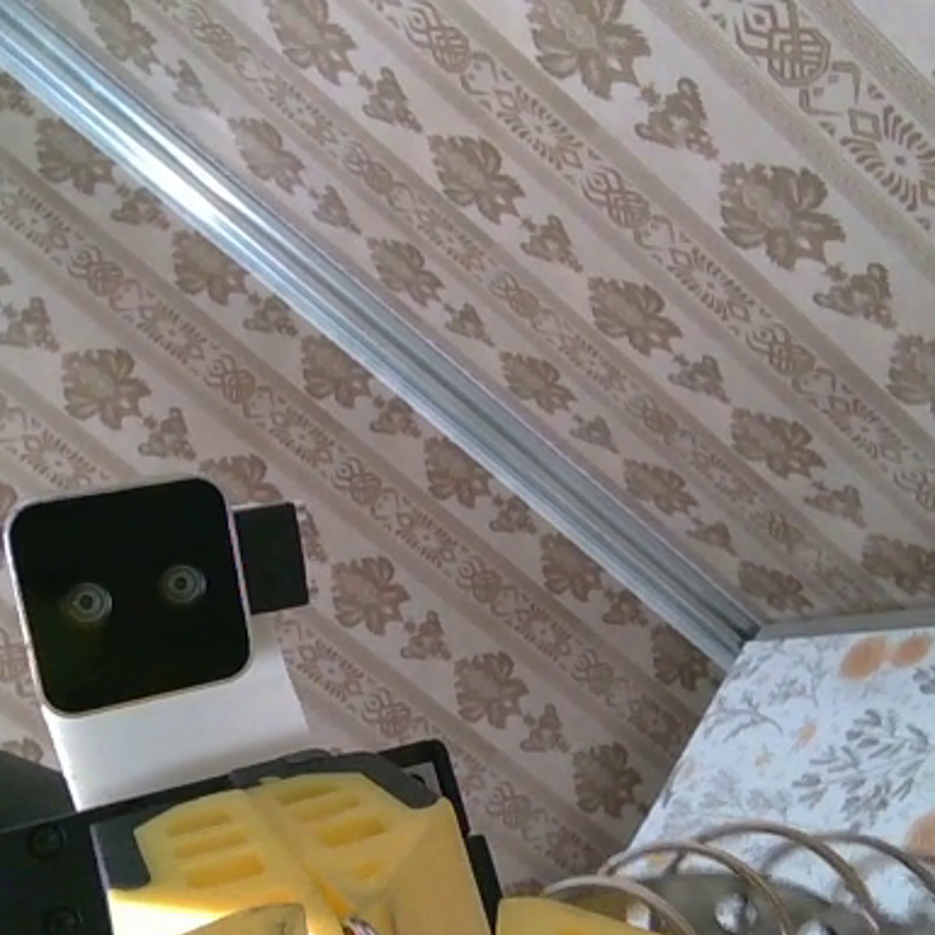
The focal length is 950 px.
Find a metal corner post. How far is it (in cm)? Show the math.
Position in the image: (20, 37)
Edge pixels: (328, 334), (367, 287)
Size in the image = sqrt((367 - 328)**2 + (334 - 287)**2) = 61 px
True size ~ 5.1 cm
Distance from the camera = focal length * true size / size in the image = 950 * 5.1 / 61 = 79.4 cm
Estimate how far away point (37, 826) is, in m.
0.17
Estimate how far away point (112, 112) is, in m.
0.76
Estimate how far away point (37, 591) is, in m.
0.18
